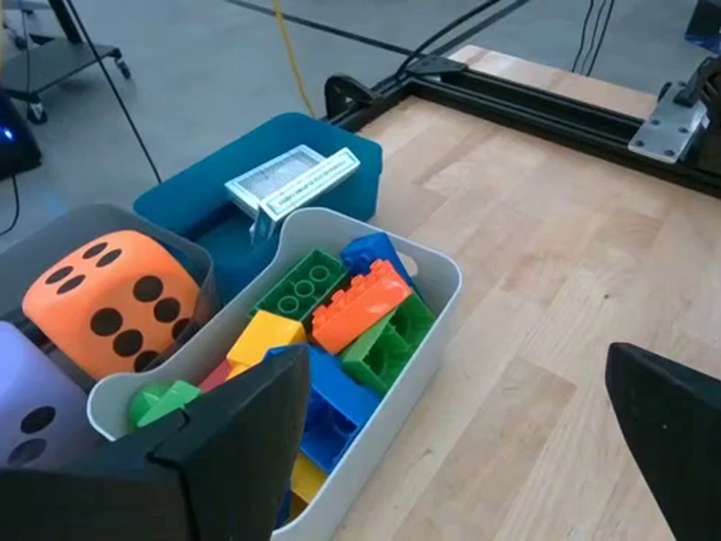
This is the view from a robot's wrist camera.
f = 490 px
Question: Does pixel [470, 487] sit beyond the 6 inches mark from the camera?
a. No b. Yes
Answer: b.

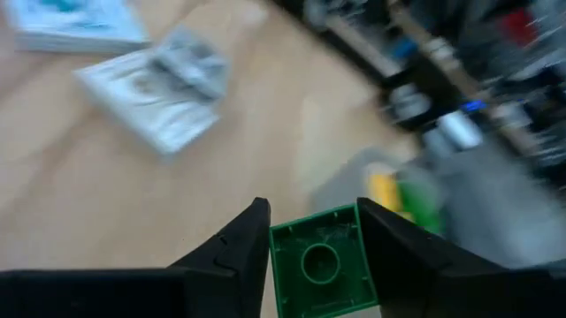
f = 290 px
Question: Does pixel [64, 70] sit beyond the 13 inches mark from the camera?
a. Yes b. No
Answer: b.

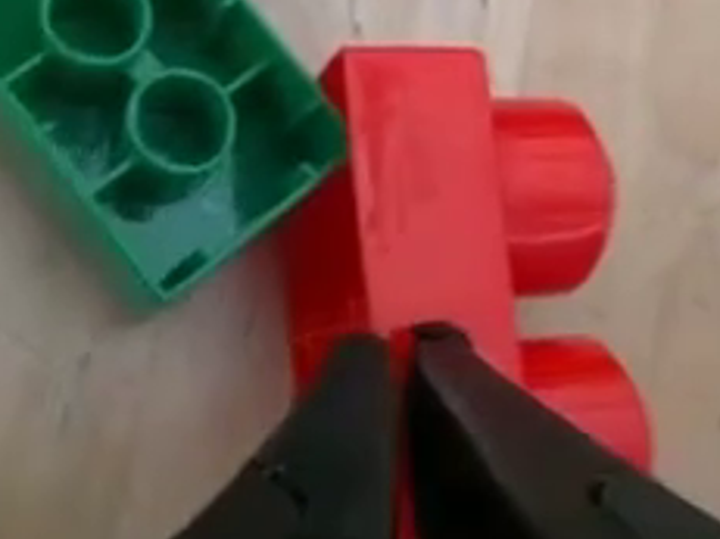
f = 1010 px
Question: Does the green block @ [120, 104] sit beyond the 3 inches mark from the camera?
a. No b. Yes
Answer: b.

